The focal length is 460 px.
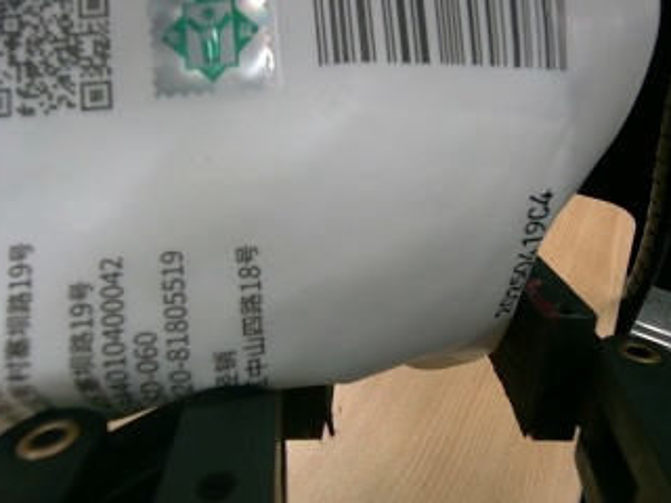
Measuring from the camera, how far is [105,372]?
0.202 ft

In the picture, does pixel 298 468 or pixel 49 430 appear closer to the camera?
pixel 49 430

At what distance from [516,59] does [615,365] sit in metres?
0.046

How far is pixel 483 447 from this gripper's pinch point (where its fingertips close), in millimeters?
114

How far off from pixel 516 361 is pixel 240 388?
0.048 m

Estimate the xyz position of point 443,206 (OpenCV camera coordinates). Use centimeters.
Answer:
(1.5, -0.6, 6.1)

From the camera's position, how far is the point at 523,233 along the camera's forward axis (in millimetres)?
65

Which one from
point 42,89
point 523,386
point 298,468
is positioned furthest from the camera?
point 298,468

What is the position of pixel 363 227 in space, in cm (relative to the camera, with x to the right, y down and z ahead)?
(0.4, -0.3, 6.0)

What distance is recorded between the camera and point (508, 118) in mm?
60

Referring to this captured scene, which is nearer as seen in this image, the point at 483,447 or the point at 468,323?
the point at 468,323

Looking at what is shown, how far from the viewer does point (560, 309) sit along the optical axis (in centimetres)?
7.0

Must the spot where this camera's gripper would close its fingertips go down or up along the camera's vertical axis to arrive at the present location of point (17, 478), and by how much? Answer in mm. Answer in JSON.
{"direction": "down", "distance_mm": 17}

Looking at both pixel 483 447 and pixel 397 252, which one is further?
pixel 483 447

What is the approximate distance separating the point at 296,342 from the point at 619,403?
4.5 cm

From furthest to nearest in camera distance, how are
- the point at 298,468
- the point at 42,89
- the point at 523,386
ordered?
the point at 298,468
the point at 523,386
the point at 42,89

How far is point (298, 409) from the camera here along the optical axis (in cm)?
7.2

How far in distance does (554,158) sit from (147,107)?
0.176 feet

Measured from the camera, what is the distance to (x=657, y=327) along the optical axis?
3.511 feet

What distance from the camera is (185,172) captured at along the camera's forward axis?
56 mm

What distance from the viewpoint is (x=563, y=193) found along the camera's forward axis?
0.064 metres

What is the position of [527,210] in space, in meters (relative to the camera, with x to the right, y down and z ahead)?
(0.028, -0.006, 0.064)

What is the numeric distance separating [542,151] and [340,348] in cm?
4.0

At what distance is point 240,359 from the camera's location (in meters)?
0.064

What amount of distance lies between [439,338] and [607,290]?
24.0 centimetres

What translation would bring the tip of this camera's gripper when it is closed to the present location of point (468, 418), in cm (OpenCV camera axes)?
(4.1, 6.6, 8.5)

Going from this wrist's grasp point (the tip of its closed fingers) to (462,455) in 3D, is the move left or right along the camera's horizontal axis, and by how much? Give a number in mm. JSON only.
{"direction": "right", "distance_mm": 35}
